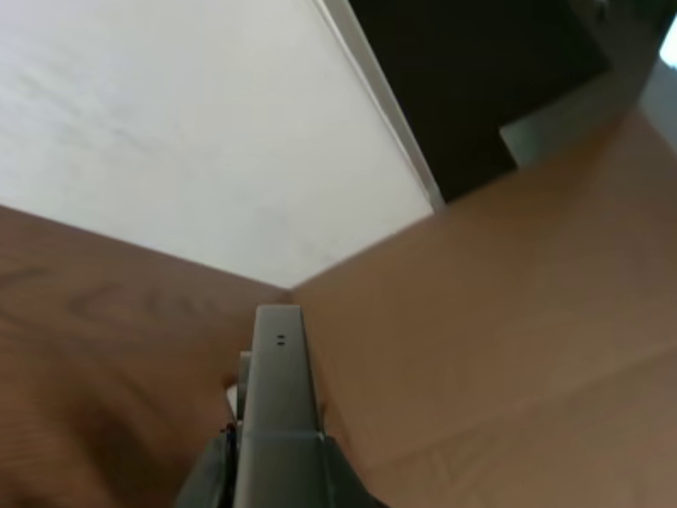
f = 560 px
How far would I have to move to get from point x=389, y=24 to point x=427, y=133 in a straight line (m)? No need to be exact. 0.31 m.
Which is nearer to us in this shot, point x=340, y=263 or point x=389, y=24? Point x=389, y=24.
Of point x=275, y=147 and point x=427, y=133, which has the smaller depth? Point x=275, y=147.
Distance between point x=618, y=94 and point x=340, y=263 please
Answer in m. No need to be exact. 0.61 m.
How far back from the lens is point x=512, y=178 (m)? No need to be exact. 1.10 m.
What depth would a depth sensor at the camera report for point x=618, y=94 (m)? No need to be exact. 1.06 m.
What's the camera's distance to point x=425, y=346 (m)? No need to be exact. 1.11 m.
